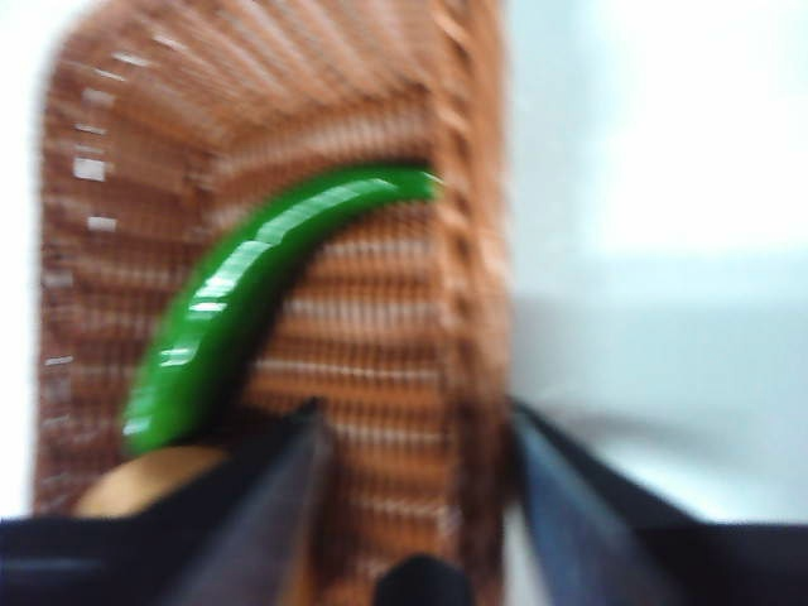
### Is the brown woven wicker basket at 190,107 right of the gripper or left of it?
left

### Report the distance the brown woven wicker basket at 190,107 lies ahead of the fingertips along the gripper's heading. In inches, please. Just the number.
5.6

